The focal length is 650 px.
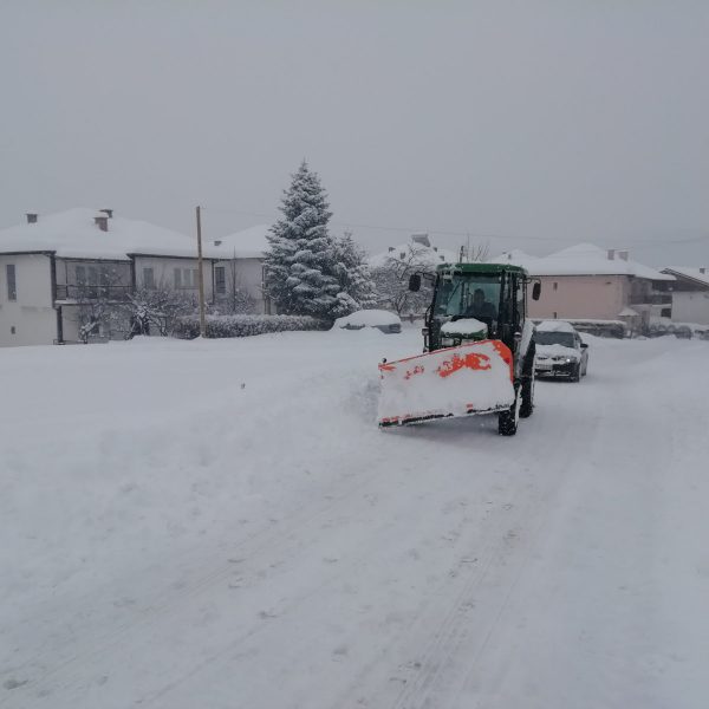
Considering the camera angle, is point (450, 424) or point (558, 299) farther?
point (558, 299)

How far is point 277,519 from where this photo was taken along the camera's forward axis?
6.21 m

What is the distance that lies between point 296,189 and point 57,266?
13.7 metres

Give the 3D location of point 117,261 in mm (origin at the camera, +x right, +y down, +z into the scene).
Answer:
(-13768, -5390, 38000)

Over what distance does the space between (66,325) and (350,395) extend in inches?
1171

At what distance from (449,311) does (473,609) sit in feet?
24.6

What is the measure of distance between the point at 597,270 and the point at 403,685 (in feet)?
184

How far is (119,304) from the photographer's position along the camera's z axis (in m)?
35.3

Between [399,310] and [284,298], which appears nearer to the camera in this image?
[284,298]

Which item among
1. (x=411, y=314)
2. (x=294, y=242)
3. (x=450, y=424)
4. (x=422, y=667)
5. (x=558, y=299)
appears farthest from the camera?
(x=558, y=299)

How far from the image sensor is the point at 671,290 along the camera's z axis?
67.2m

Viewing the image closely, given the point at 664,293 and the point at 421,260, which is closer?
the point at 421,260

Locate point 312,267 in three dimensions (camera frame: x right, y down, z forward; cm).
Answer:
(-227, -469, 3531)

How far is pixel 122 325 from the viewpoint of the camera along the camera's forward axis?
3603cm

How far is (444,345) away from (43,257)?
1221 inches

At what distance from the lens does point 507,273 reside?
1127 centimetres

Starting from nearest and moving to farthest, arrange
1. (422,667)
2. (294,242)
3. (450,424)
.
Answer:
(422,667) → (450,424) → (294,242)

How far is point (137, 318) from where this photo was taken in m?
33.6

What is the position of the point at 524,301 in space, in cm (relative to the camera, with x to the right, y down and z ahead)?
(316, -98, 1218)

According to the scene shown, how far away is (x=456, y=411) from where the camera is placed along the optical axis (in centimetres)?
984

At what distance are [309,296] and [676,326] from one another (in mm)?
38274

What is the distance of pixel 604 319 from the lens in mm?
55281

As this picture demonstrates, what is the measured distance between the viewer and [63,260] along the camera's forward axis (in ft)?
117
